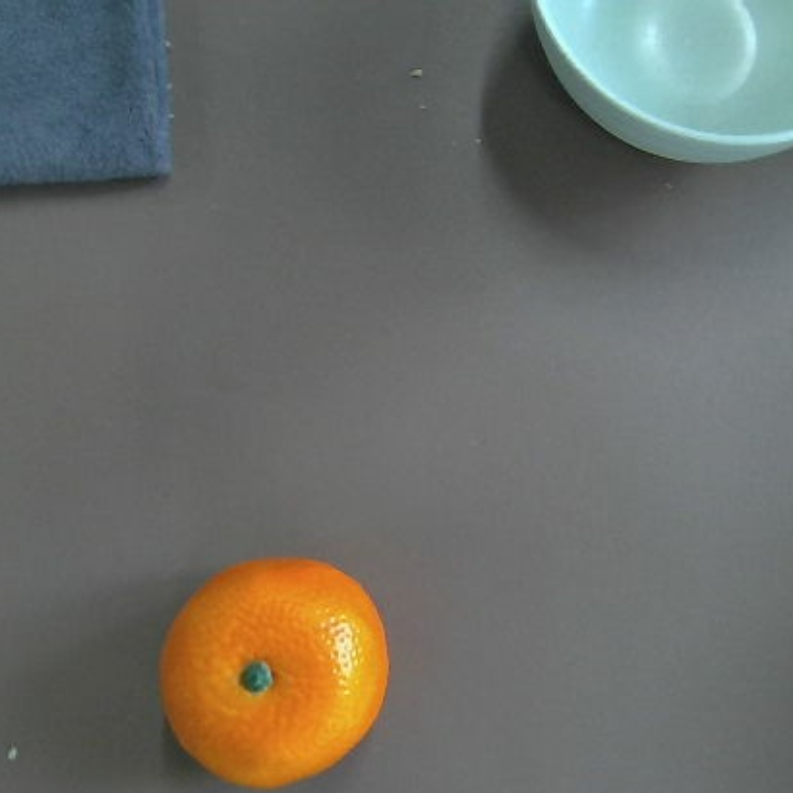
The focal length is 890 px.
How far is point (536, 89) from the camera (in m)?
0.342
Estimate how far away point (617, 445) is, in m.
0.327
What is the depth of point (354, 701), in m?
0.271
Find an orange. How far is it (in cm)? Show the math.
Pixel: (273, 662)
Edge pixels: (274, 559), (274, 786)
Size in pixels = 786 − 559 = 227 px
True size ≈ 6.8 cm
Distance from the camera = focal length × true size / size in pixels = 890 × 6.8 / 227 = 26.7 cm
